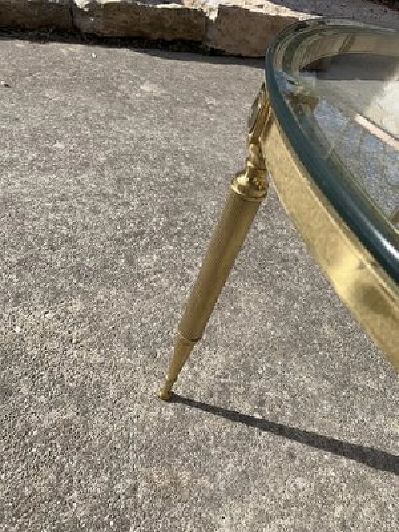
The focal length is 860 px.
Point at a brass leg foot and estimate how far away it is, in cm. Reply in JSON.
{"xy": [224, 244], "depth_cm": 100.3}
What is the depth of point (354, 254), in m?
0.758
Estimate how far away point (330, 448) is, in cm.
114.5
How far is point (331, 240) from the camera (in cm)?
77.4
